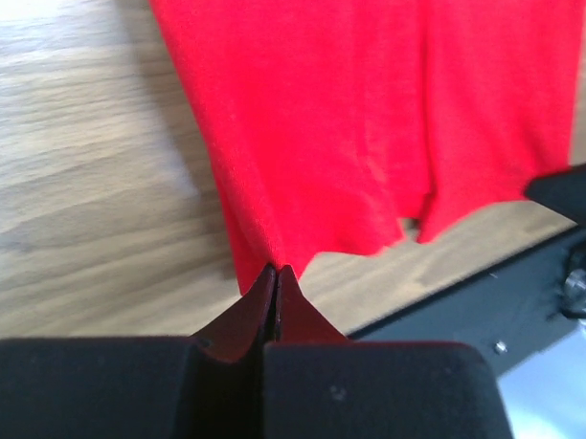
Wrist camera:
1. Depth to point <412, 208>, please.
~213 millimeters.
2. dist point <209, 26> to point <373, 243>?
~124 millimeters.
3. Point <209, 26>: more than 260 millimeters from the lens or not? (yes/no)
No.
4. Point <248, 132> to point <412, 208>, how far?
~109 millimeters.
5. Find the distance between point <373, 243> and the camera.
~194 millimeters.
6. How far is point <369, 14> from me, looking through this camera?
~160 millimeters.
